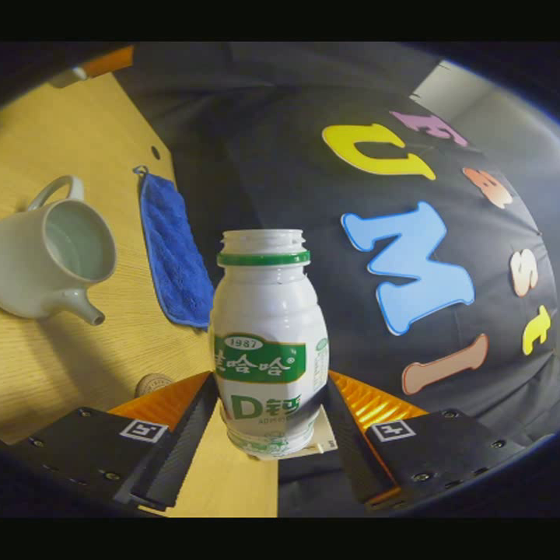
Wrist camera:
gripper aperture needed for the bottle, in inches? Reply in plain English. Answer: For the bottle, the width is 2 in.
